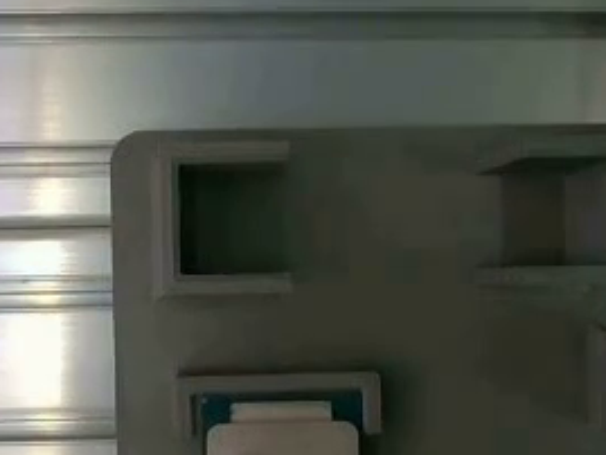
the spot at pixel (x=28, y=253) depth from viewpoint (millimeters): 260
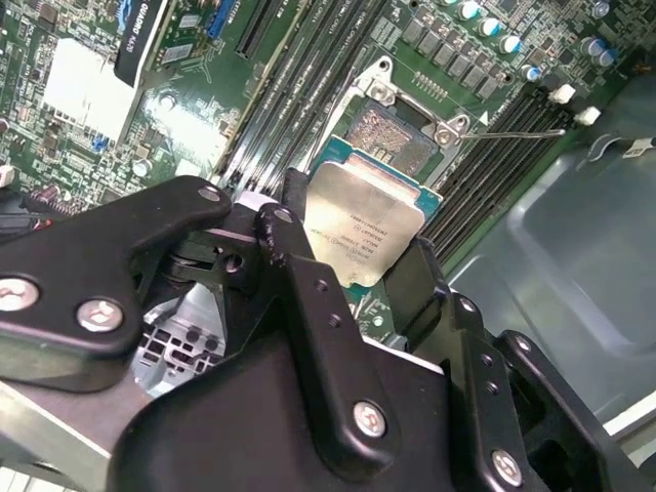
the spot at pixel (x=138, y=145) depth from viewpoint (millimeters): 245
